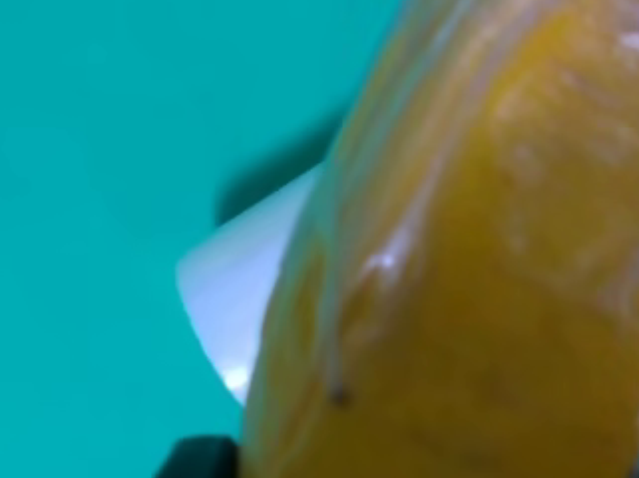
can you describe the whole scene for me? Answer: a shiny yellow-orange thing that looks wrapped in clear plastic fills most of the right side, very close to the camera. behind it, a smooth white object pokes out over a plain teal surface and casts a dark shadow. there's also a bit of something black at the bottom edge.
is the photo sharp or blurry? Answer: pretty blurry, especially up close
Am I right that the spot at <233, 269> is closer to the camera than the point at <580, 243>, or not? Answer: no
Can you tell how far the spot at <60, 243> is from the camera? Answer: 293 mm
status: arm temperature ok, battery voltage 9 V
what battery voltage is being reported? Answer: the battery voltage is 9 V.
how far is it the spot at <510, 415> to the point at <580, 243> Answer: 14 mm
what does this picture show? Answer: it's a close-up of a glossy yellow-orange item in what looks like clear plastic, partly covering a white object on a teal background.
